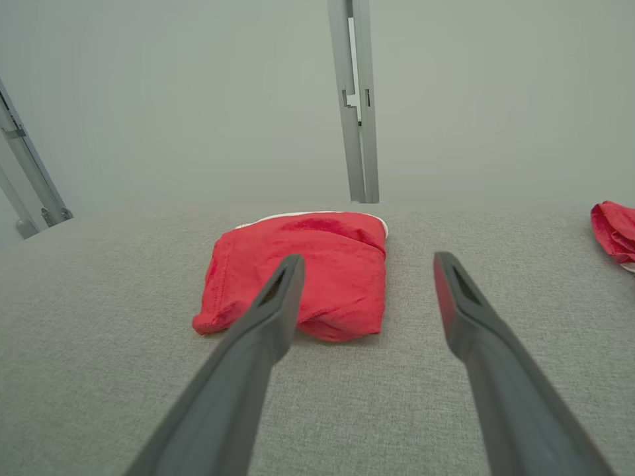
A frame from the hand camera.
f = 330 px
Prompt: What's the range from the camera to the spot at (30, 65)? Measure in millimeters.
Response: 943 mm

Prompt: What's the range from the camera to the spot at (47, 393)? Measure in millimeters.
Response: 276 mm

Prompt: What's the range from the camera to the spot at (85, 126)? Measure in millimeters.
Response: 992 mm

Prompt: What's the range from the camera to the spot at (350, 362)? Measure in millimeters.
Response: 241 mm

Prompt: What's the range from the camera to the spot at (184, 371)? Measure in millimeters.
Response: 265 mm

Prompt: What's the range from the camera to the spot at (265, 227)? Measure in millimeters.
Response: 340 mm

